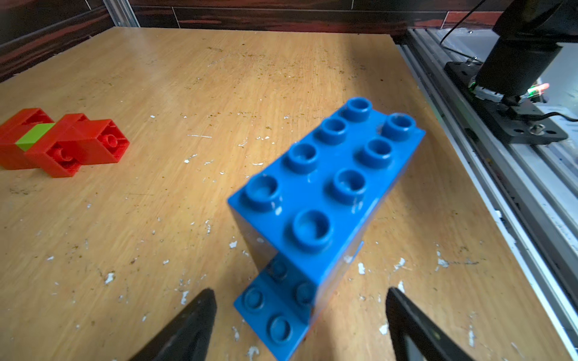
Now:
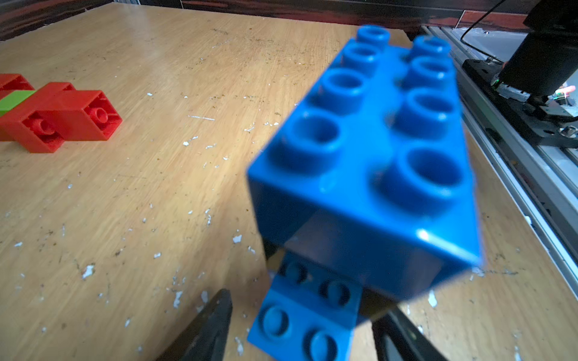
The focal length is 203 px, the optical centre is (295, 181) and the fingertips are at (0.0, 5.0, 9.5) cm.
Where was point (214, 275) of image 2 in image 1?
[214, 276]
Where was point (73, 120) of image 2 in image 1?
[88, 147]
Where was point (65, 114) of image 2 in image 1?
[81, 142]
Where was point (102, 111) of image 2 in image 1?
[112, 137]
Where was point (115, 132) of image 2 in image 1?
[124, 154]
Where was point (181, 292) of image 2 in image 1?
[187, 292]
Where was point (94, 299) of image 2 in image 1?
[116, 300]
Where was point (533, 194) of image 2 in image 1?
[505, 190]
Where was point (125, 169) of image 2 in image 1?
[135, 188]
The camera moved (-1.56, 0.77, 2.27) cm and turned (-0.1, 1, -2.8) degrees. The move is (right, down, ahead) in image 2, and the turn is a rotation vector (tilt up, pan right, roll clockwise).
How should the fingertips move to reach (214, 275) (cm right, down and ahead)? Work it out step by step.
Match in image 1: (214, 276)
Lens distortion: small
Without the rotation = (214, 276) rotated by (0.1, -1, 2.8) degrees = (205, 272)
Parallax in x = 205 - 214 = -9 px, too small to triangulate
Depth ≈ 12.8 cm
Right of the camera ≈ -5.1 cm
Down from the camera ≈ 5.5 cm
Offset = (right, down, depth) - fingertips = (-5.1, 5.5, 12.8) - (0.0, 5.0, 9.5) = (-5.1, 0.5, 3.3) cm
Would the fingertips close on that exact spot? no
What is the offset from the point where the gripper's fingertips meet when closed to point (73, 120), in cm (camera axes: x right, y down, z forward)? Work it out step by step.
Match in image 1: (88, 147)
Lens distortion: small, but non-square pixels can throw off triangulation
Depth ≈ 17.8 cm
Right of the camera ≈ -19.6 cm
Down from the camera ≈ -5.1 cm
Offset = (right, down, depth) - fingertips = (-19.6, -5.1, 17.8) - (0.0, 5.0, 9.5) = (-19.6, -10.1, 8.3) cm
Would the fingertips close on that exact spot? no
